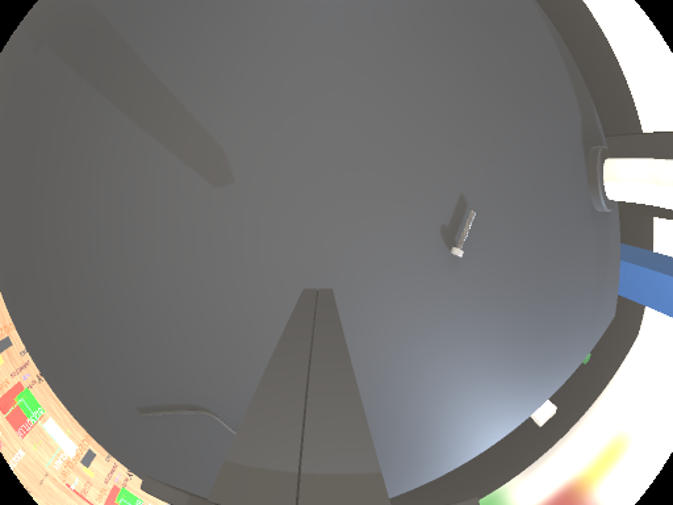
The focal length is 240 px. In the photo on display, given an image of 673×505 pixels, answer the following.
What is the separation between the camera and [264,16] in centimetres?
12.1

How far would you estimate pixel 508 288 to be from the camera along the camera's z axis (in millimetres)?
189

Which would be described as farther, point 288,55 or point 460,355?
point 460,355

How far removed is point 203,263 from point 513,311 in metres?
0.281

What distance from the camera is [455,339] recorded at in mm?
192

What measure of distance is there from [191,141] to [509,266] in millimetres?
280

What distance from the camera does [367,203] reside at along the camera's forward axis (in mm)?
160

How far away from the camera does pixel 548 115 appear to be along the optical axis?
0.159m

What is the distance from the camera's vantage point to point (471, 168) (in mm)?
163

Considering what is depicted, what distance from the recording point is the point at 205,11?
11.2 cm

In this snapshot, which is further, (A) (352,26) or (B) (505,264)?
(B) (505,264)

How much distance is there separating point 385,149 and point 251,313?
150 millimetres

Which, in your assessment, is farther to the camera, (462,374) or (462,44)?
(462,374)

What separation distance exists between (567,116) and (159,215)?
42.6 centimetres

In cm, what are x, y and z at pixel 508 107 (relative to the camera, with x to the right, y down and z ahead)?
(15.6, -13.2, 15.5)

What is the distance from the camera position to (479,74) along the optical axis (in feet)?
0.482

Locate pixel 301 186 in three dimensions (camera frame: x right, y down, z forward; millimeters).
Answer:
(-23, -43, 154)
